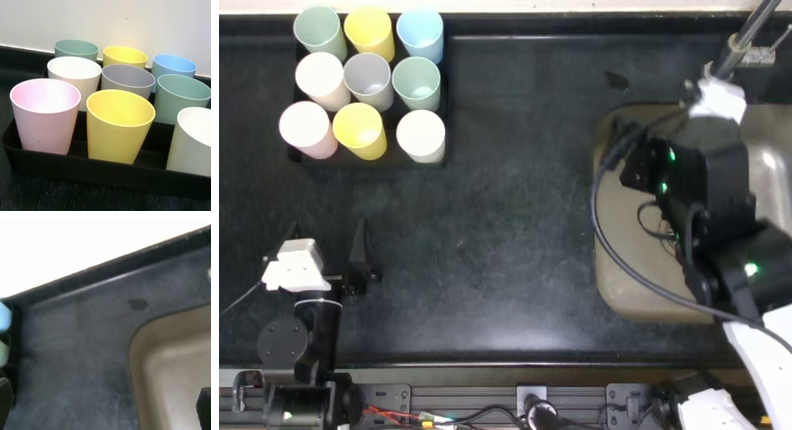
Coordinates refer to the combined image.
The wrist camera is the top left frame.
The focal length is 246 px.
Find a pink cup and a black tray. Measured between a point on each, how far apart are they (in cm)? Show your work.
Pink cup: at (46, 115), depth ≈ 24.1 cm
Black tray: at (116, 177), depth ≈ 27.6 cm
Difference in the image plane ≈ 10.0 cm
Depth difference = 27.6 - 24.1 = 3.5 cm
Straight-line distance = √(difference in the image plane² + depth difference²) = √(10.0² + 3.5²) = 10.6 cm
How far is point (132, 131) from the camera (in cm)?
24.8
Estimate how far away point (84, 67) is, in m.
0.36
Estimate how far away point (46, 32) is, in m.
0.46
